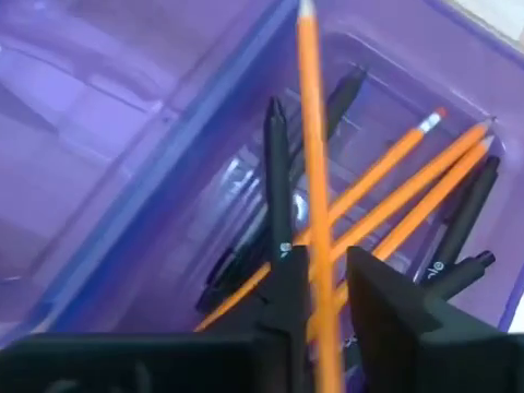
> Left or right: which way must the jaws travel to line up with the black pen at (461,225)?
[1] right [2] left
1
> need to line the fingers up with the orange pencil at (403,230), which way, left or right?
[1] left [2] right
2
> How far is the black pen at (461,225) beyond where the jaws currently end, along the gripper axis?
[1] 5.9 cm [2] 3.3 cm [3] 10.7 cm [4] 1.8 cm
1
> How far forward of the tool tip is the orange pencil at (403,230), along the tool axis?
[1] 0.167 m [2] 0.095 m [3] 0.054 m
3
